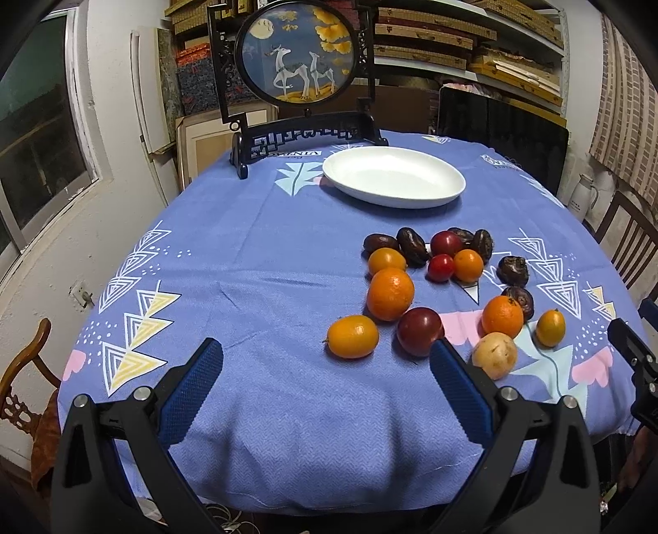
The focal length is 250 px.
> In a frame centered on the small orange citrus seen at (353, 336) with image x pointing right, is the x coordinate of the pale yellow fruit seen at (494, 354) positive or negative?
positive
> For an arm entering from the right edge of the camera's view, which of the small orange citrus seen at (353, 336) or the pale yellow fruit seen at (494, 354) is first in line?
the pale yellow fruit
